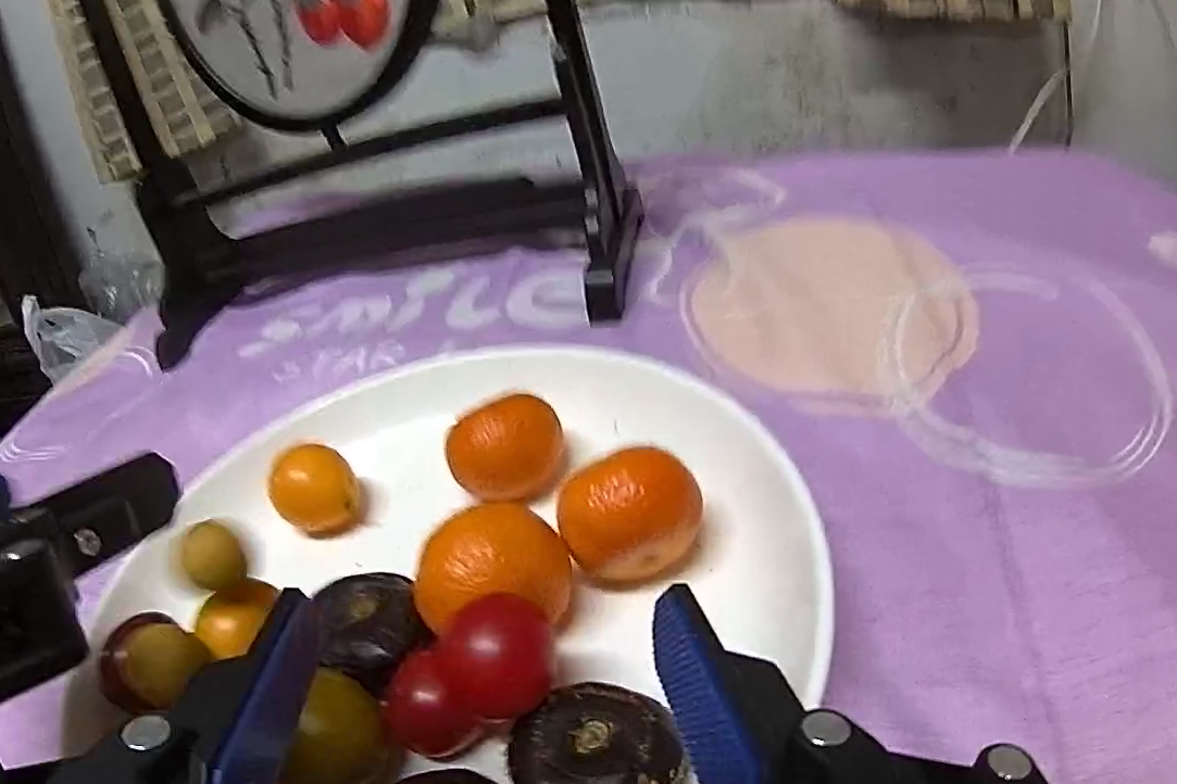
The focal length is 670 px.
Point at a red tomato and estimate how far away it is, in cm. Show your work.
Position in the image: (499, 658)
Opposite edges: (456, 691), (547, 620)
Size in pixels = √((547 - 456)² + (691 - 620)²) = 115 px
Real size ≈ 2.8 cm
Depth = focal length × real size / size in pixels = 670 × 2.8 / 115 = 16.3 cm
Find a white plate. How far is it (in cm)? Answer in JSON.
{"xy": [803, 591], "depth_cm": 15.4}
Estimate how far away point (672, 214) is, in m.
0.421
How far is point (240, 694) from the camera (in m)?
0.085
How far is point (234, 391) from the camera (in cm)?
38.5
